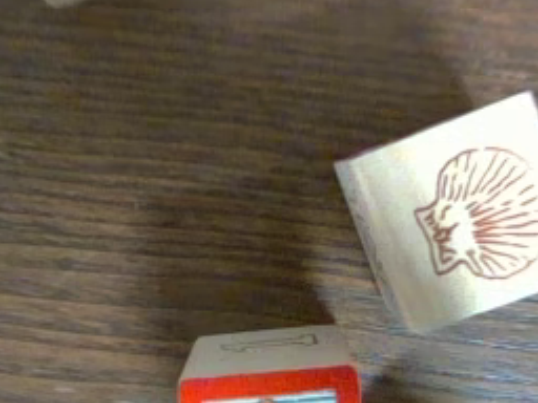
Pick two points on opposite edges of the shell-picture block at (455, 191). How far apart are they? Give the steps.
Actual span ≈ 3.0 cm
Endpoints: (432, 128), (497, 306)
Span in pixels = √((497 - 432)² + (306 - 128)²) = 189 px
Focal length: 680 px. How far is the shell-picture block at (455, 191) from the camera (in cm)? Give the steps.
Distance = focal length × actual span / span in pixels = 680 × 3.0 / 189 = 10.8 cm
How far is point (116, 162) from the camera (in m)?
0.145
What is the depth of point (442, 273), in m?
0.109
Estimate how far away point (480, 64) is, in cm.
13.6
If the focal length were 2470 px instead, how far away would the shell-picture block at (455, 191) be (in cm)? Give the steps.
Distance = focal length × actual span / span in pixels = 2470 × 3.0 / 189 = 39.2 cm
